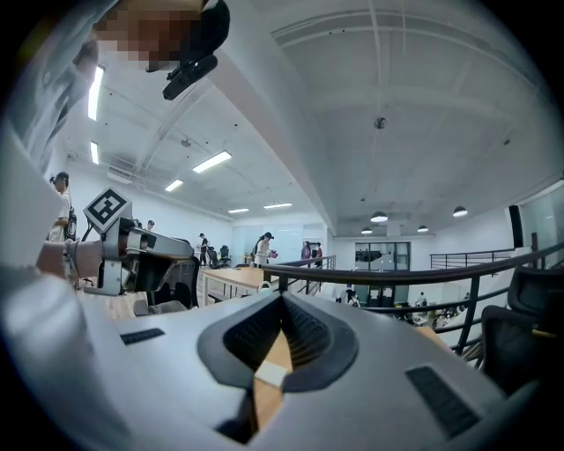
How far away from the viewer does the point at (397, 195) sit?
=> The point at (397, 195) appears at a camera distance of 3843 millimeters.
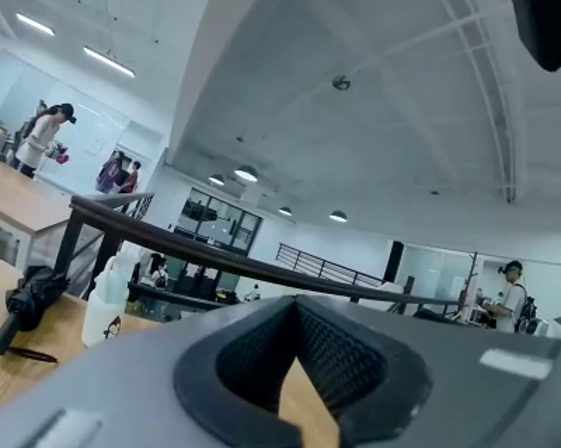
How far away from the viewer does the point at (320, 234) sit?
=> The point at (320, 234) appears at a camera distance of 6514 millimeters.
